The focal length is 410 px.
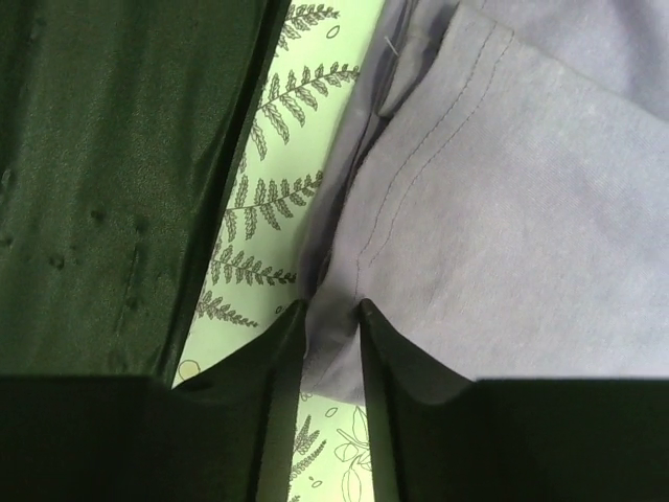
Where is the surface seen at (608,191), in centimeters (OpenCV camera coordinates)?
(10.3, -2.4, 15.3)

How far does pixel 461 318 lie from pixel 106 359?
0.134 metres

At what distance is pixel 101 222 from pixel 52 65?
4.9 cm

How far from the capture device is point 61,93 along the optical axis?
0.414 ft

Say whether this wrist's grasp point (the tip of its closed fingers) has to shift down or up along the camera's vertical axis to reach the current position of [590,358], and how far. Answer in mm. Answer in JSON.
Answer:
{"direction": "down", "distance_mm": 25}

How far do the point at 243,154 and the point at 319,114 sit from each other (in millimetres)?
29

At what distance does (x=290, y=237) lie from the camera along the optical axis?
0.147m

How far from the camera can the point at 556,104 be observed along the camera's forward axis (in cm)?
13.4

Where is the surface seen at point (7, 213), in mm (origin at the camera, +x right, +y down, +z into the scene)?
(-106, -14, 132)

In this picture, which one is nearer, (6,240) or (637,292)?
(6,240)

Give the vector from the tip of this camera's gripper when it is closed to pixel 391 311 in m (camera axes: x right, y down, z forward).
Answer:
(0.023, 0.002, 0.006)

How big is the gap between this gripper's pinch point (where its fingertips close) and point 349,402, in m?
0.040

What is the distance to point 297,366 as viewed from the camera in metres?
0.118

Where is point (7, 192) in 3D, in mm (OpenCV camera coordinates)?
(-105, -20, 131)

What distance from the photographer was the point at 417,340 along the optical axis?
0.528 feet

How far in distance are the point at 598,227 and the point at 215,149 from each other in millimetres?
149

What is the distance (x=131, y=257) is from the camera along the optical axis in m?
0.140

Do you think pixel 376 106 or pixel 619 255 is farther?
pixel 619 255

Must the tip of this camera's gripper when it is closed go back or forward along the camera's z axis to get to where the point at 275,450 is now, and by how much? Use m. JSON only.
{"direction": "back", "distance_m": 0.068}

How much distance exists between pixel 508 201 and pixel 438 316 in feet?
0.167

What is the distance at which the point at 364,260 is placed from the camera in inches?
5.68

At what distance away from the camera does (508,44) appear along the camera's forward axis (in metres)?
0.126

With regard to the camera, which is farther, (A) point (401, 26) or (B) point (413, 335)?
(B) point (413, 335)

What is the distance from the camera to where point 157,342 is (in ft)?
0.487
